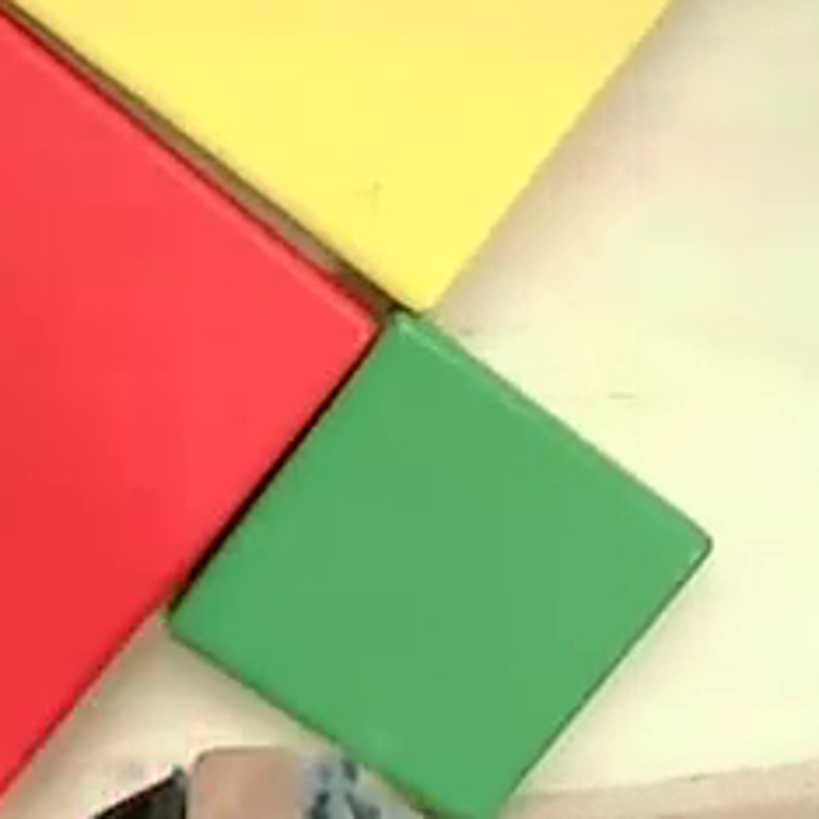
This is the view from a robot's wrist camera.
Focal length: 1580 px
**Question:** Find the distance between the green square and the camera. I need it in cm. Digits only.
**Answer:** 14.1

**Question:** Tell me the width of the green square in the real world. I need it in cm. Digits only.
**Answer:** 3.6

